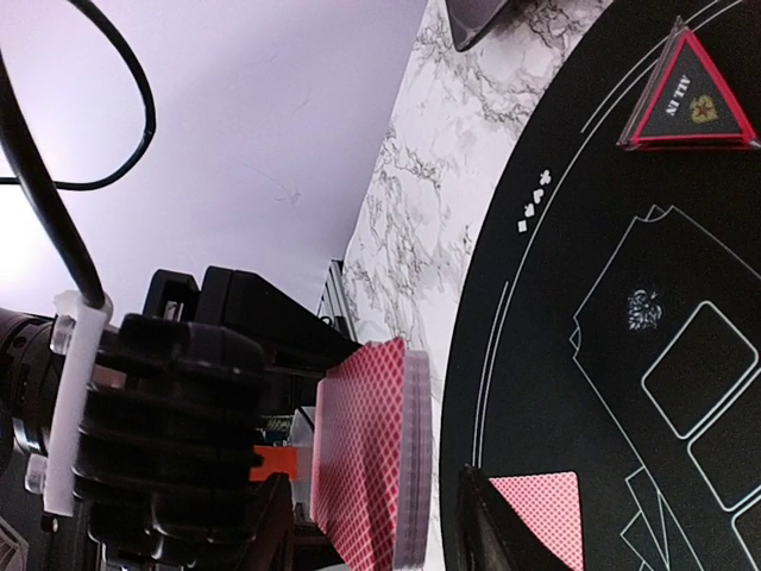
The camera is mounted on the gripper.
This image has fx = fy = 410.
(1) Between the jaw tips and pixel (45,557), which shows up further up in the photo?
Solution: the jaw tips
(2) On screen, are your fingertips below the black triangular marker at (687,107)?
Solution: yes
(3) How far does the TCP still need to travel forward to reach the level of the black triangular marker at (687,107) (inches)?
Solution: 3.1 in
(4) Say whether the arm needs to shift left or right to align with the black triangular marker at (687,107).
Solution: right
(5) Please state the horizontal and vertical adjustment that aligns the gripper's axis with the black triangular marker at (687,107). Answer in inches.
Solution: 5.0 in to the right, 3.9 in up
